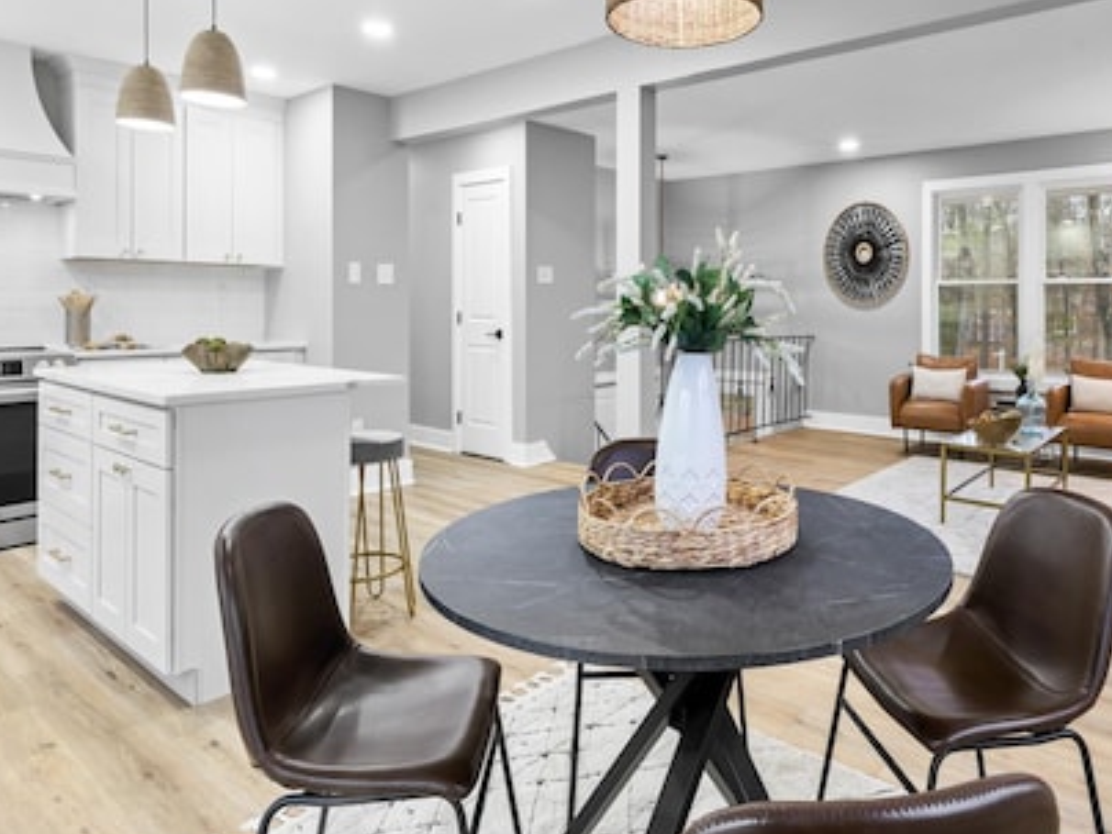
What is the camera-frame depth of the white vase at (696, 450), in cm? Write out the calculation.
Opposite edges: (700, 353), (687, 528)
Actual size across the line of sight ≈ 32.7 cm
Apparent size = √((700 − 687)² + (528 − 353)²) = 175 px
Focal length ≈ 830 px
Distance from the camera = focal length × actual size / apparent size = 830 × 32.7 / 175 = 155.1 cm
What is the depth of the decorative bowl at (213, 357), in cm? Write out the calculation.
Opposite edges: (181, 353), (252, 353)
Actual size across the line of sight ≈ 25.2 cm
Apparent size = 252 − 181 = 71 px
Distance from the camera = focal length × actual size / apparent size = 830 × 25.2 / 71 = 294.6 cm
